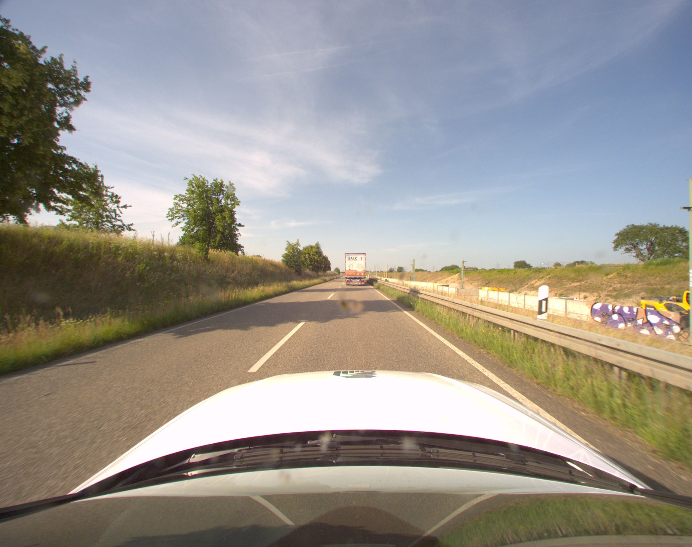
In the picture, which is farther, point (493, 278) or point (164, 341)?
point (493, 278)

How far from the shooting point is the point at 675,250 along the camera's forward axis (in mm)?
61994

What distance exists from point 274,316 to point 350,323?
321 cm

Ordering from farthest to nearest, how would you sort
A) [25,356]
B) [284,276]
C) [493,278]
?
1. [493,278]
2. [284,276]
3. [25,356]

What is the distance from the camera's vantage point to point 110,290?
10335 millimetres

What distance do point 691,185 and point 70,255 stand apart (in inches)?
1143

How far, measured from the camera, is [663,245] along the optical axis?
62.5 metres

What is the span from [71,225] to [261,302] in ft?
30.6

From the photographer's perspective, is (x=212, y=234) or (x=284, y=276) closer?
(x=212, y=234)

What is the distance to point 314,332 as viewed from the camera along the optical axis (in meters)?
6.70

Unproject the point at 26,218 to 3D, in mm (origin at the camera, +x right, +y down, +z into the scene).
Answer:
(-9558, -1556, 7621)

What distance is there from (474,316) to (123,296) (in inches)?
516

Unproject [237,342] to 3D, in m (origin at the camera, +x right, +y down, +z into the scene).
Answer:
(-2.54, 1.57, 5.82)

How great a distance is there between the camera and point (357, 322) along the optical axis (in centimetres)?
812

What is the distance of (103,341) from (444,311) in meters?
8.62

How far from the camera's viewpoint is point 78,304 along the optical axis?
8735 millimetres

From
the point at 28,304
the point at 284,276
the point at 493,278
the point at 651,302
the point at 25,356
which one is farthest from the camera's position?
the point at 493,278

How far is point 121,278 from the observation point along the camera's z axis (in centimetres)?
1167

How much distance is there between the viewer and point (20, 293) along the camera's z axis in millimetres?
7571

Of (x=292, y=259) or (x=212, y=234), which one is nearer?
(x=212, y=234)

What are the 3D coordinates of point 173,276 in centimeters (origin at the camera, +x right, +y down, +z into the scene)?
(-1028, 24, 1499)

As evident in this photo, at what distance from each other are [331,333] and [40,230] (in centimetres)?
1374

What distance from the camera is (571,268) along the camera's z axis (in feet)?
174
